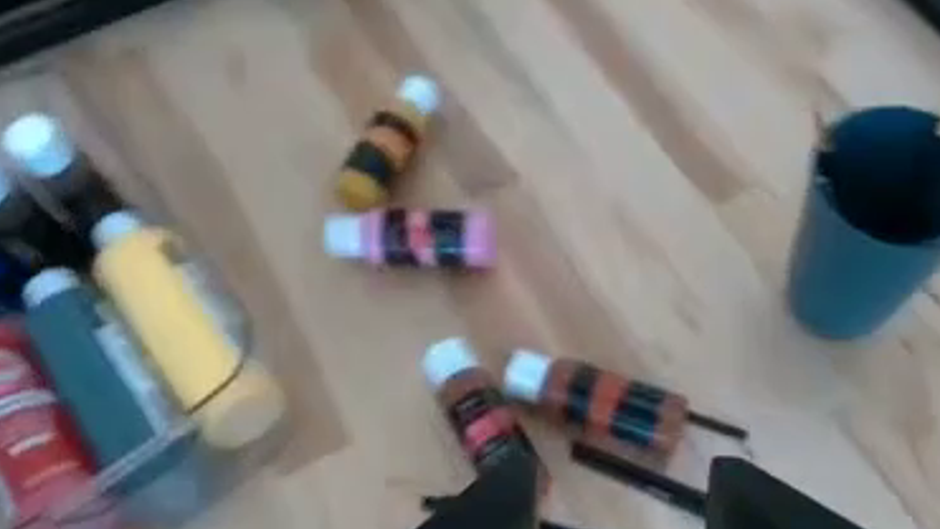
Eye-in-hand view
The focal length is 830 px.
the dark cup located at (x=898, y=193) offset left or right	right 17.4 centimeters
